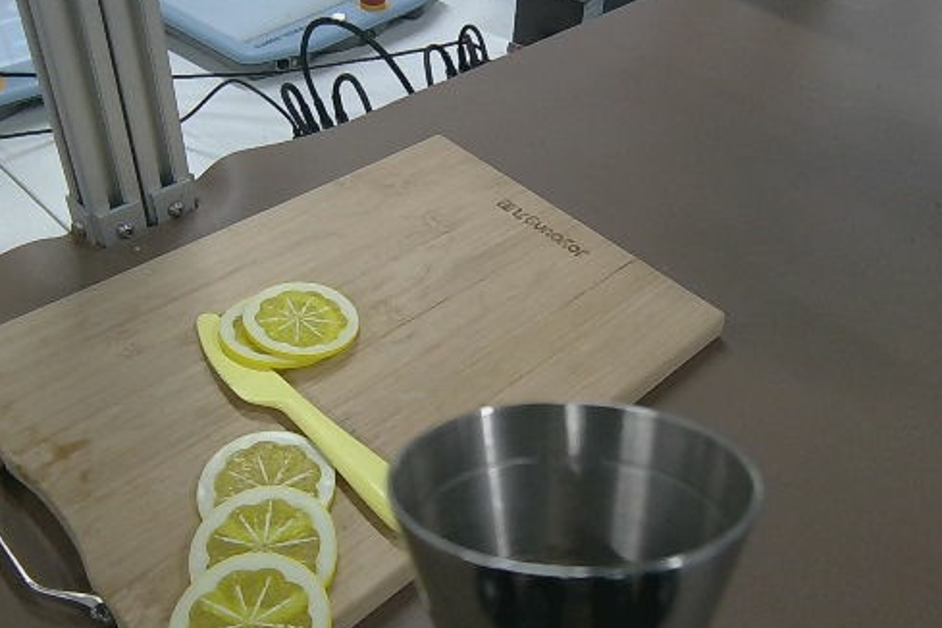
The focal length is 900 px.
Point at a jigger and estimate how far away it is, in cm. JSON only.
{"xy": [575, 534], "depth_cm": 16.5}
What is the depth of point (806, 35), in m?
0.818
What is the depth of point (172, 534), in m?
0.366
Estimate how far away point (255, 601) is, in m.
0.338
